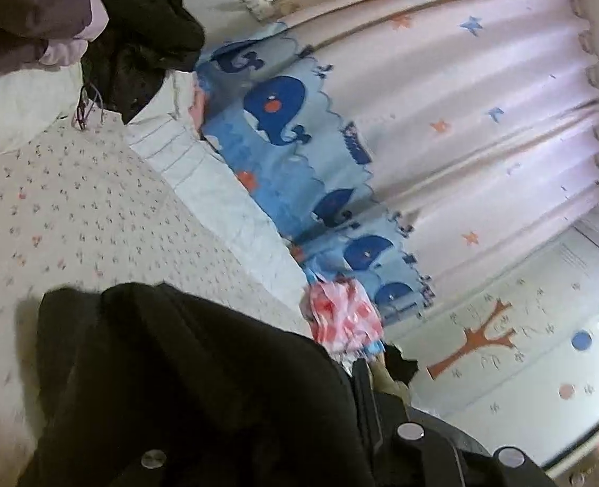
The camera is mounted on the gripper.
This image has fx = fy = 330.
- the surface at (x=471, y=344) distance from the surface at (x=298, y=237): 135.5 cm
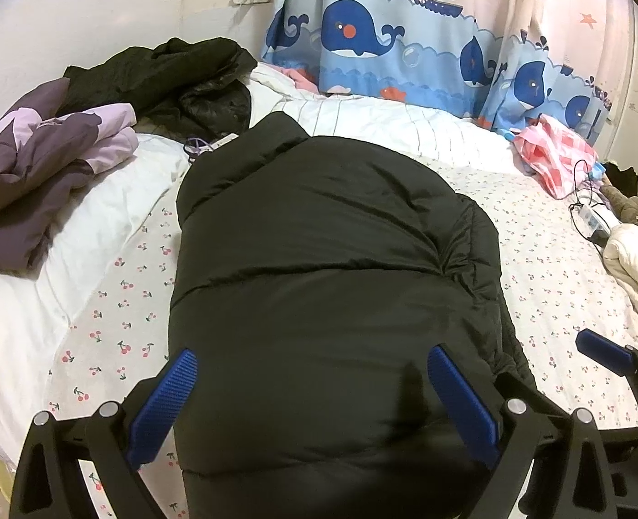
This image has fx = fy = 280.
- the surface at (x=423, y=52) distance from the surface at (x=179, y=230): 101.9 cm
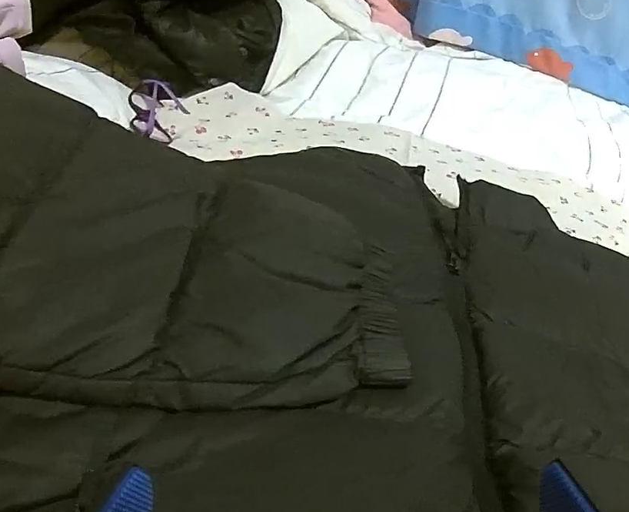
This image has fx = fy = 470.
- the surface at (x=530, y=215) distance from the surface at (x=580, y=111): 44.6 cm
